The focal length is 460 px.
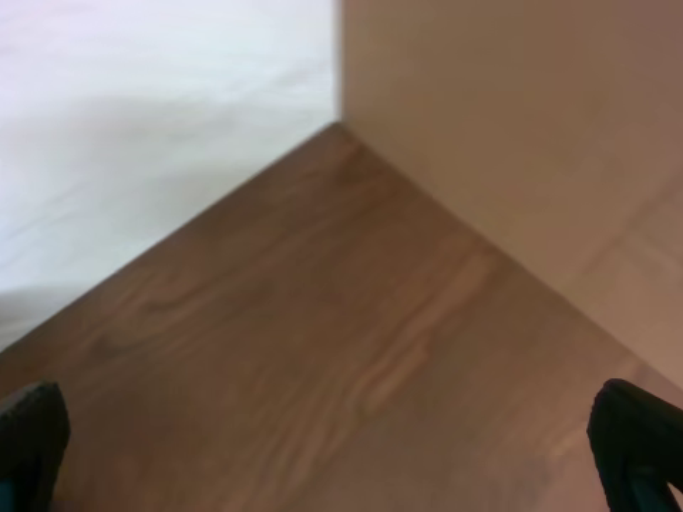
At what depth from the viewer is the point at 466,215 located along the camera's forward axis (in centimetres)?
63.0

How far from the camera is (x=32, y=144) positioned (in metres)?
0.42

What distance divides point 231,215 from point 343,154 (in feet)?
0.64

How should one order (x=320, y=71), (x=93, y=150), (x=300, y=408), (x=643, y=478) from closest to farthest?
(x=643, y=478), (x=93, y=150), (x=300, y=408), (x=320, y=71)

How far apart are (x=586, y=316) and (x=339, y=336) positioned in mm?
308

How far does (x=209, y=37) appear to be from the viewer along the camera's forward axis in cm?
47.7

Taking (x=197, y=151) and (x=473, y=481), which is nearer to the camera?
(x=473, y=481)

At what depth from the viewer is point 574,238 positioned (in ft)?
1.66

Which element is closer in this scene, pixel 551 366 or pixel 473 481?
pixel 473 481

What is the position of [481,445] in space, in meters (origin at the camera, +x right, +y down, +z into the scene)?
(0.152, 0.206, 0.500)

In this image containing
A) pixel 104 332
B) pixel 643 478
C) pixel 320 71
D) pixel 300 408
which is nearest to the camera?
pixel 643 478

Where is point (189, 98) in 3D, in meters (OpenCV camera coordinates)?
(-0.168, -0.175, 0.509)

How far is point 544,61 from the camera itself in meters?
0.40

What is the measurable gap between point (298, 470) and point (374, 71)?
0.48m

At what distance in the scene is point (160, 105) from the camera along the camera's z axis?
19.21 inches

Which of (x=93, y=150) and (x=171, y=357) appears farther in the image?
(x=171, y=357)

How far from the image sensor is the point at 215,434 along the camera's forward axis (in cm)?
50.6

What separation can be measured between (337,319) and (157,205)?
26.9 centimetres

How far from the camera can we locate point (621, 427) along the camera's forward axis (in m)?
0.09

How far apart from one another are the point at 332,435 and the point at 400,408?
0.268ft

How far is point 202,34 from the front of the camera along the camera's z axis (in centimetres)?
46.9

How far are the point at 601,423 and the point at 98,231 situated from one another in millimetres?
564

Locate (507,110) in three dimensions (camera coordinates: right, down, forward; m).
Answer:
(0.167, -0.147, 0.464)
